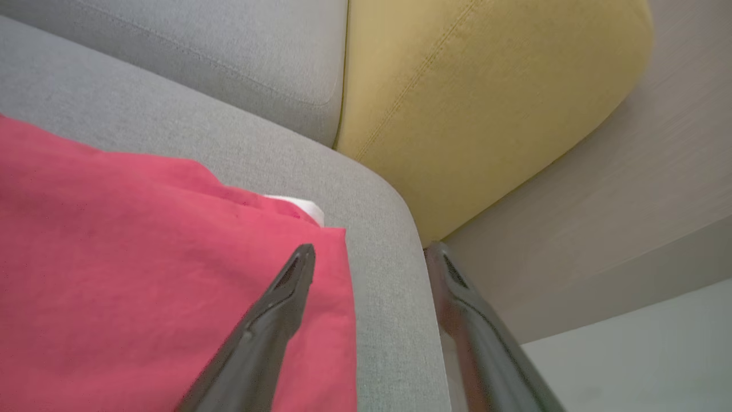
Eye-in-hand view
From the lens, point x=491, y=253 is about 535 millimeters away.
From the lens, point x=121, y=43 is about 317 millimeters away.
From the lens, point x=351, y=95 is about 487 millimeters away.
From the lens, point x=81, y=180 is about 97 millimeters away.
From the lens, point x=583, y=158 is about 440 millimeters away.
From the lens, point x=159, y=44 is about 331 millimeters away.
